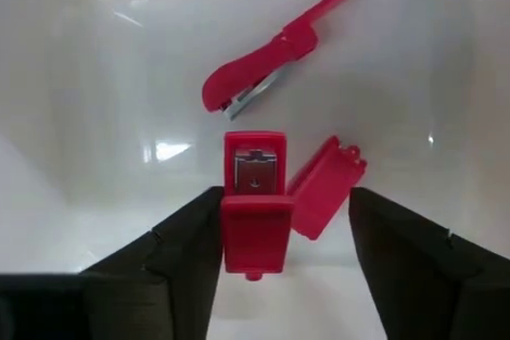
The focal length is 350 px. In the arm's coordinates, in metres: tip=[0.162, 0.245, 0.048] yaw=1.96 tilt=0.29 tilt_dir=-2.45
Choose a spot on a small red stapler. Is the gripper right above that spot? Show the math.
Small red stapler: at (253, 204)
Going straight down, the gripper lands at: (287, 208)
Offset right in the picture: about -0.009 m
Offset up in the picture: about 0.004 m
Picture right, in the arm's axes = (cos(yaw), sin(yaw)) = (cos(1.96), sin(1.96)) = (-0.379, 0.925)
Picture up, in the arm's axes = (-sin(yaw), cos(yaw)) = (-0.925, -0.379)
Move = offset right * picture right + offset up * picture up = -0.009 * (-0.379, 0.925) + 0.004 * (-0.925, -0.379) = (0.000, -0.010) m
Goal = tip + move = (0.162, 0.245) + (0.000, -0.010) = (0.162, 0.235) m
Length of the move = sqrt(0.000^2 + (-0.010)^2) = 0.010 m
Lined up (within 0.02 m)? 0.010 < 0.02, so yes
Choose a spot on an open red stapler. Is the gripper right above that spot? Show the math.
Open red stapler: at (232, 222)
Going straight down, the gripper lands at: (287, 208)
Offset right in the picture: about -0.014 m
Offset up in the picture: about -0.001 m
Picture right, in the arm's axes = (cos(yaw), sin(yaw)) = (cos(1.96), sin(1.96)) = (-0.379, 0.925)
Picture up, in the arm's axes = (-sin(yaw), cos(yaw)) = (-0.925, -0.379)
Move = offset right * picture right + offset up * picture up = -0.014 * (-0.379, 0.925) + (-0.001) * (-0.925, -0.379) = (0.006, -0.013) m
Goal = tip + move = (0.162, 0.245) + (0.006, -0.013) = (0.168, 0.232) m
Length of the move = sqrt(0.006^2 + (-0.013)^2) = 0.014 m
Lined up (within 0.02 m)? 0.014 < 0.02, so yes
